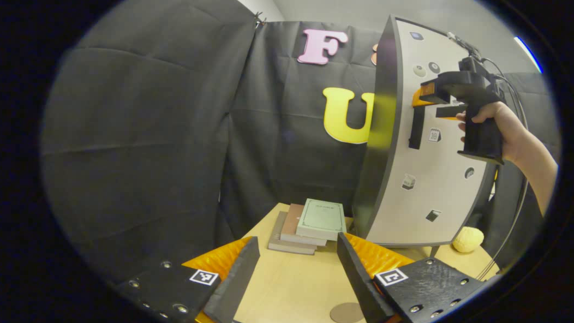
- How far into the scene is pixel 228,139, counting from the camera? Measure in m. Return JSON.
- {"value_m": 0.940}
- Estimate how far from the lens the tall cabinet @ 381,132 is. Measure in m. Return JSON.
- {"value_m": 0.494}
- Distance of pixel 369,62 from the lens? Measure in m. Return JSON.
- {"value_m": 0.806}
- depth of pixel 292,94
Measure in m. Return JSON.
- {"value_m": 0.901}
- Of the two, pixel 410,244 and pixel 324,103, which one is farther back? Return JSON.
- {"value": "pixel 324,103"}
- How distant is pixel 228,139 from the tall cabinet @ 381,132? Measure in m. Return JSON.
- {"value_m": 0.779}
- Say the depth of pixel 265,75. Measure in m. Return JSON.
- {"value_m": 0.910}
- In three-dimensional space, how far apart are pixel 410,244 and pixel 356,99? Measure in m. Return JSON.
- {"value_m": 0.825}
